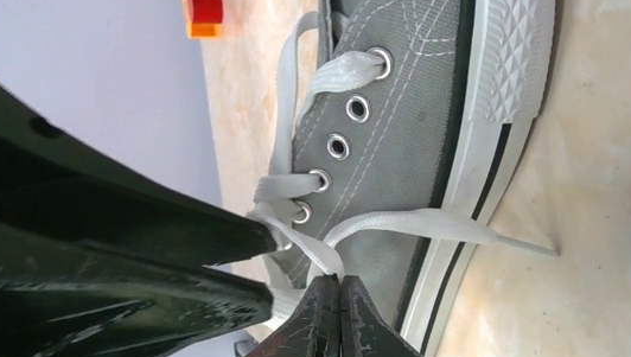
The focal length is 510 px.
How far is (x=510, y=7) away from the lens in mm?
127

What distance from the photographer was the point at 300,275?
0.618ft

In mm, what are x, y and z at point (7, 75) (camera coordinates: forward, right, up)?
(721, -408, 136)

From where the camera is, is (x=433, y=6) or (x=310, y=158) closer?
(x=433, y=6)

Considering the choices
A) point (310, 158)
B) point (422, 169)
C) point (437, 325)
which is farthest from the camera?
point (437, 325)

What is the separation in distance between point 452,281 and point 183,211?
101 millimetres

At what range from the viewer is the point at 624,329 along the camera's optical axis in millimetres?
125

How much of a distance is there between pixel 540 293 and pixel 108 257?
0.129 meters

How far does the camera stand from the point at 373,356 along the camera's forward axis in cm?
8.4

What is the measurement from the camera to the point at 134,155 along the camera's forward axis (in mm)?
758

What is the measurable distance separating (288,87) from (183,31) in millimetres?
674

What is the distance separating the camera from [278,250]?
0.625 ft

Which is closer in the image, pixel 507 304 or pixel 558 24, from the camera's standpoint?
pixel 558 24

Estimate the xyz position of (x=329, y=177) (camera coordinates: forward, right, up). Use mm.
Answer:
(176, 5, 0)

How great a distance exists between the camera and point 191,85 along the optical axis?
0.792m

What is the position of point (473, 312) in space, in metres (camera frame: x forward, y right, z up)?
(0.188, 0.060, -0.051)

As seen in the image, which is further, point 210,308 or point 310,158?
point 310,158

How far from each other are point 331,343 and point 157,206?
94 mm

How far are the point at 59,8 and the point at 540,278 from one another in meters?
0.775

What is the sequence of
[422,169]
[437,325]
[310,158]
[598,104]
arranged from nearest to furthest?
[598,104], [422,169], [310,158], [437,325]

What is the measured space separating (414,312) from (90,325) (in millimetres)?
111

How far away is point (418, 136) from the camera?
15.1 cm

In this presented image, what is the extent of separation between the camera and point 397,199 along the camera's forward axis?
16.3 centimetres
